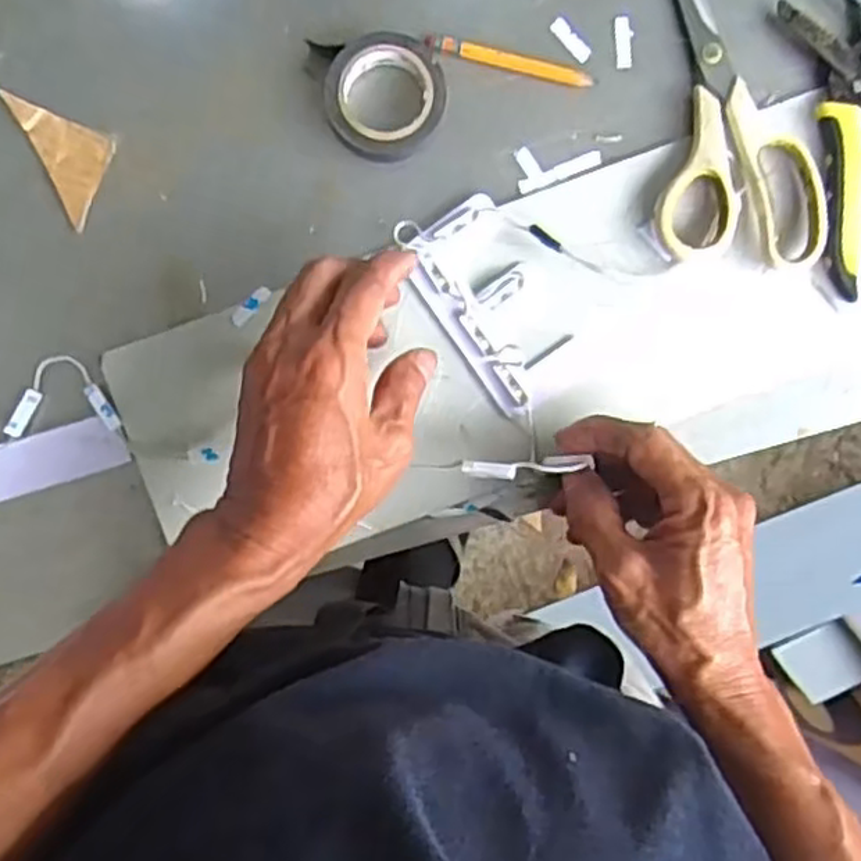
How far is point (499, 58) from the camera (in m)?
0.47
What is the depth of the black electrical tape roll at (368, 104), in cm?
46.5
